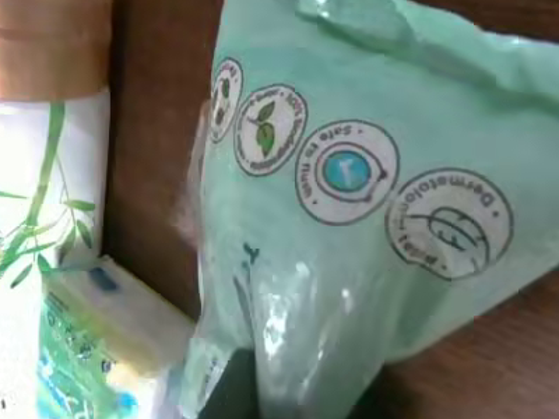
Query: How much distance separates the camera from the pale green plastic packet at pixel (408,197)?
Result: Around 0.073 meters
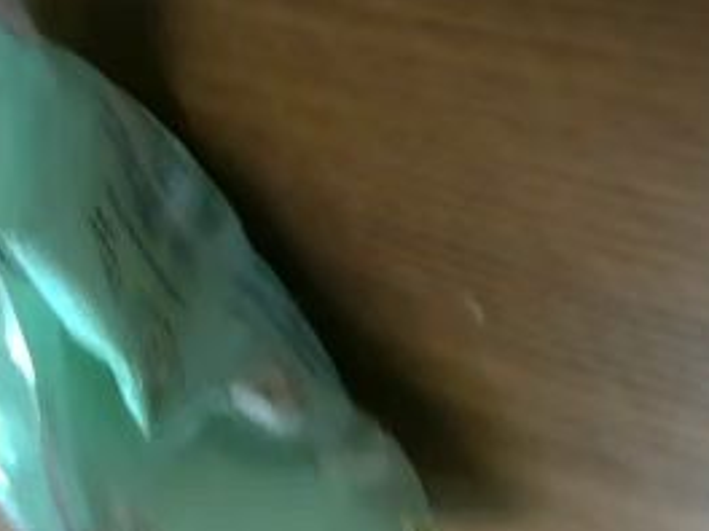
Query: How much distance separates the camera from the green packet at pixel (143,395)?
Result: Around 0.103 meters
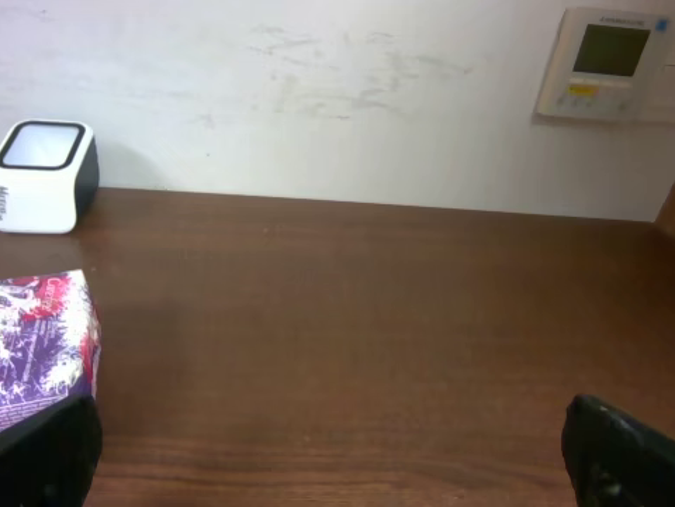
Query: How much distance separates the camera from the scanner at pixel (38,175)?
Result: Around 0.455 meters
